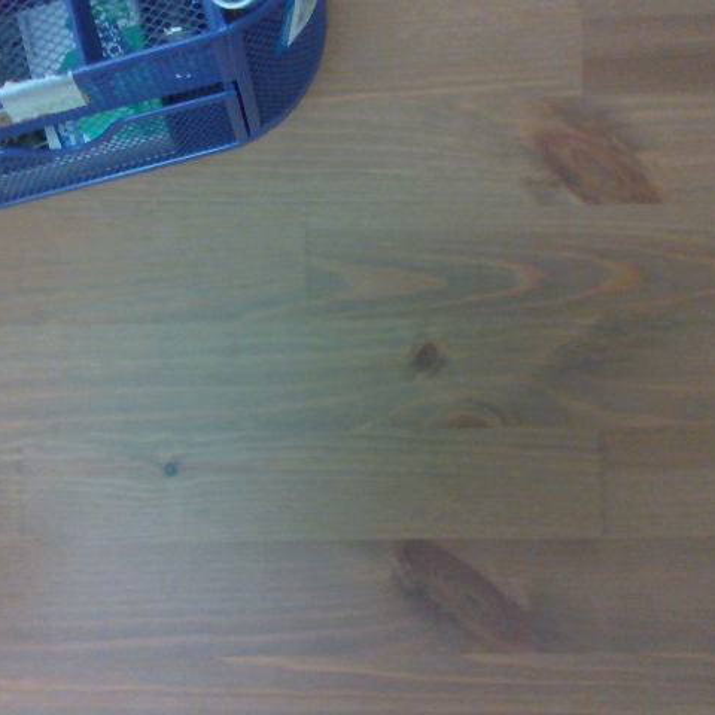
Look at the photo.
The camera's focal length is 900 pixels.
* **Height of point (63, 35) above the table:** 1.1 inches.
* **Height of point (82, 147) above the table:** 1.7 inches.
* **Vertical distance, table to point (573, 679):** 0.0 inches.
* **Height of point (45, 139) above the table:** 1.9 inches.
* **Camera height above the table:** 14.9 inches.
